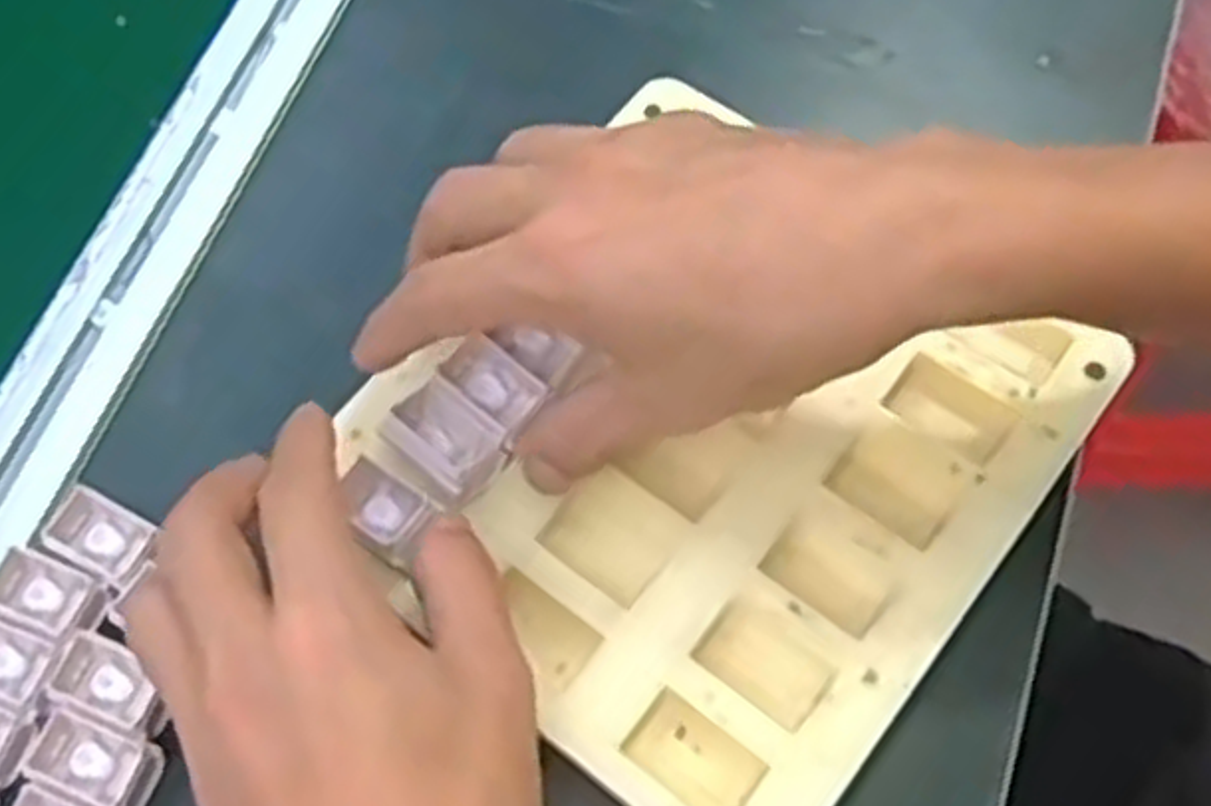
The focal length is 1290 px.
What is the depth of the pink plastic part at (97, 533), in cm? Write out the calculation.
Endpoints: (55, 510), (144, 566)
True size: about 3.2 cm
Size in the image = sqrt((144 - 55)^2 + (566 - 510)^2) = 105 px
Distance = focal length * true size / size in the image = 1290 * 3.2 / 105 = 39.3 cm
